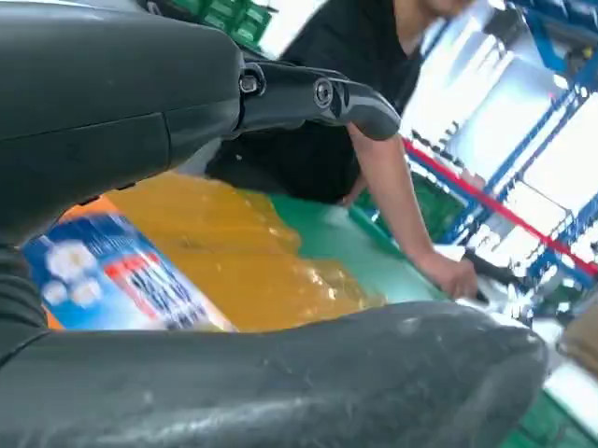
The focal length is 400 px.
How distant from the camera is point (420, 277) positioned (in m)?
0.75

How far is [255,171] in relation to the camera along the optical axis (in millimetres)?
953

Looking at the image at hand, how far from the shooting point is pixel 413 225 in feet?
2.59

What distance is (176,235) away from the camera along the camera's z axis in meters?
0.40
